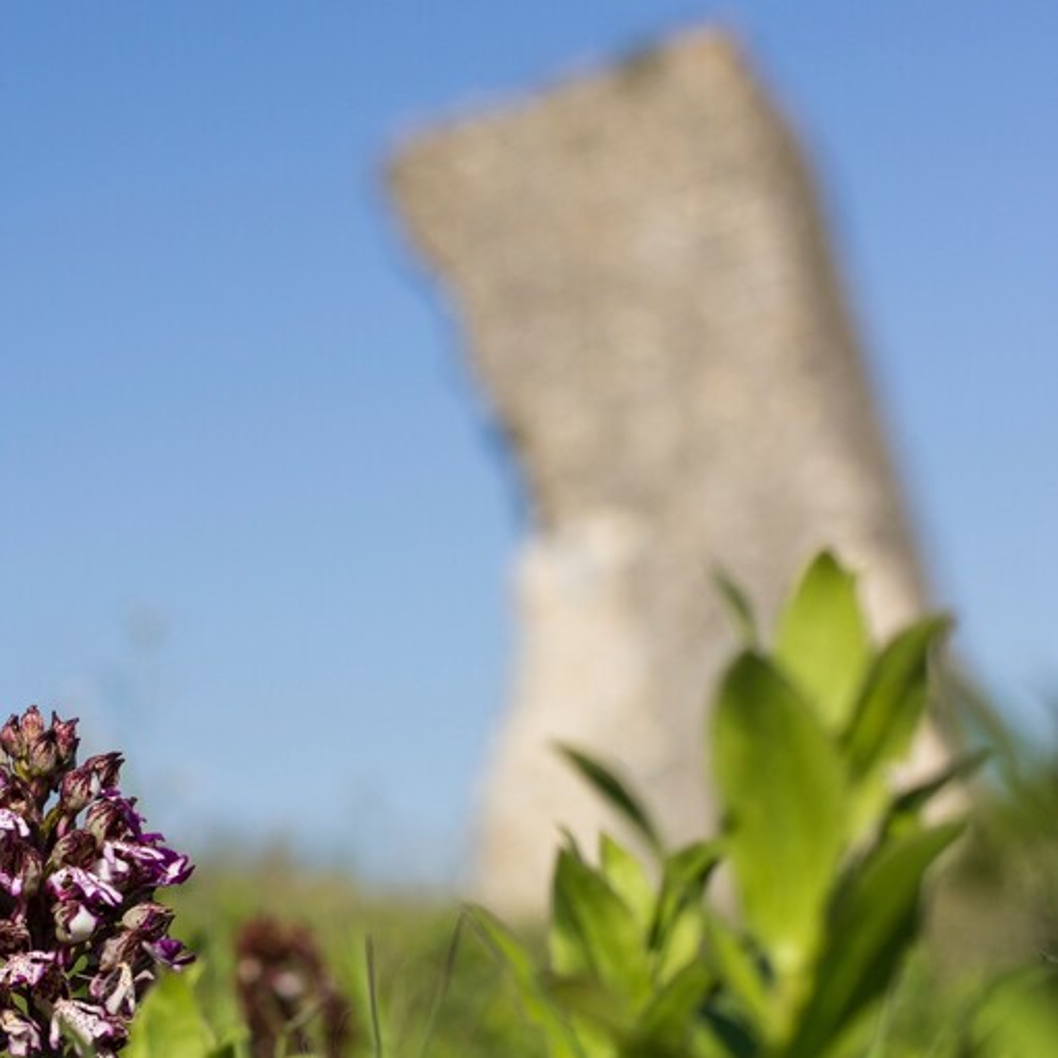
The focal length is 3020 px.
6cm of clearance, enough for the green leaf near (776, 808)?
Yes
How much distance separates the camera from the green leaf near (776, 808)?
60.9cm
